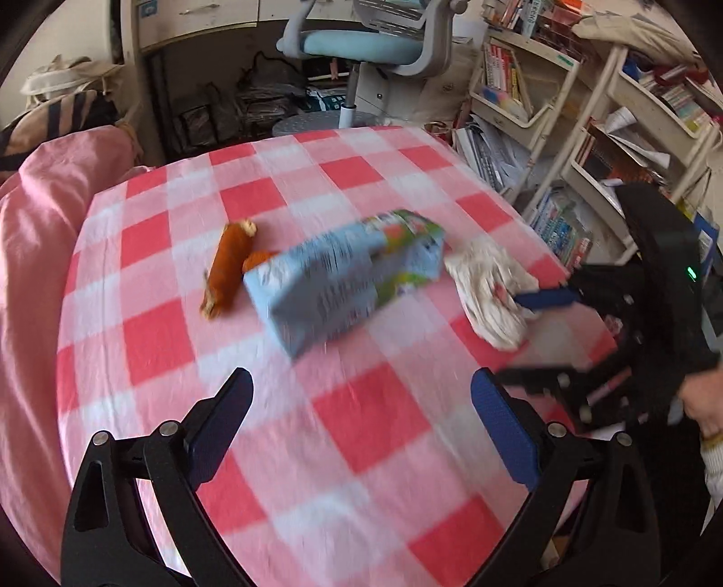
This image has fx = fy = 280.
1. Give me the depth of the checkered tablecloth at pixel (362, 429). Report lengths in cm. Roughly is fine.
15 cm
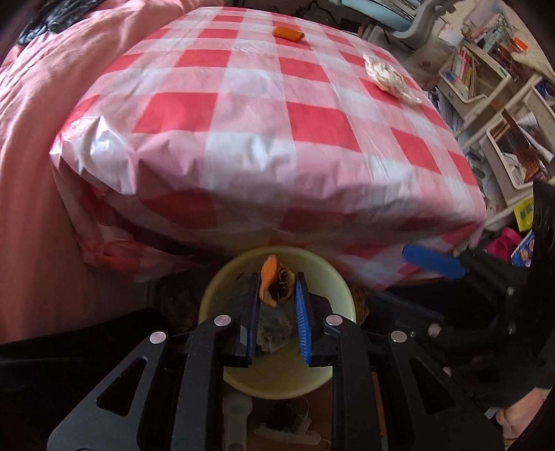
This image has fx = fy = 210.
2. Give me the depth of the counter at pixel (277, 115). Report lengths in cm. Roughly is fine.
15 cm
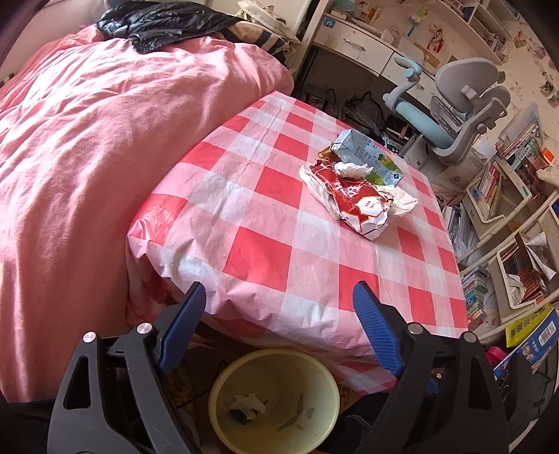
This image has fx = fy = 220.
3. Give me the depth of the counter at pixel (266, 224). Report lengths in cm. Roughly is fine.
22 cm
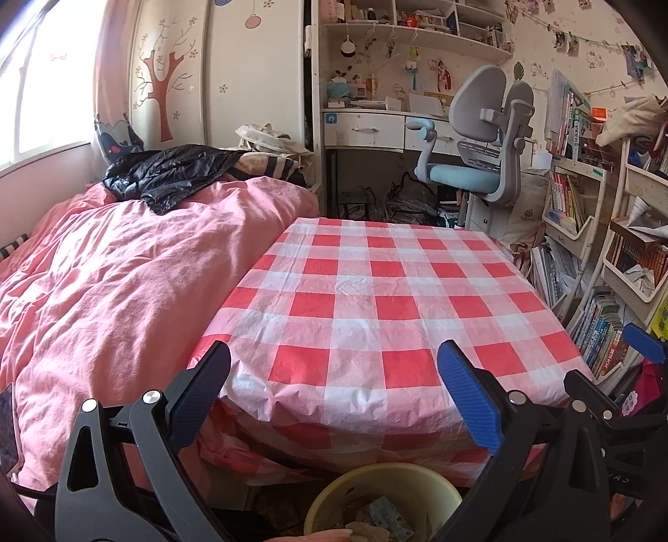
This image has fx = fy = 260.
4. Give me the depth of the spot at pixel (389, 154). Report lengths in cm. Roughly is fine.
165 cm
